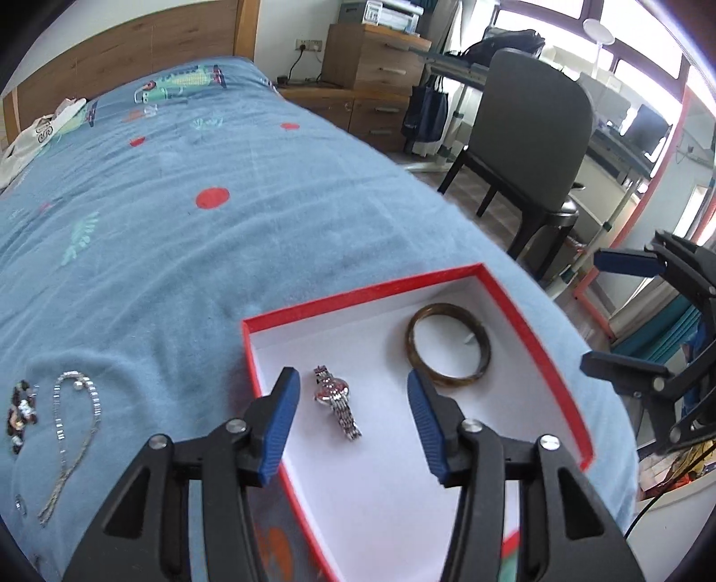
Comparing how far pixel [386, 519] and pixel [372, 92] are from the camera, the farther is pixel [372, 92].
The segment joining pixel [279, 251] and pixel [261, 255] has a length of 0.02 m.
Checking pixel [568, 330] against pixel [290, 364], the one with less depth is pixel [290, 364].
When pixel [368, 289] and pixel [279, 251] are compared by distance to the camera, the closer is pixel [368, 289].
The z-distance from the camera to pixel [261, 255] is 0.24 m.
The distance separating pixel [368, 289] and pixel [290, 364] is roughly 0.08 m.
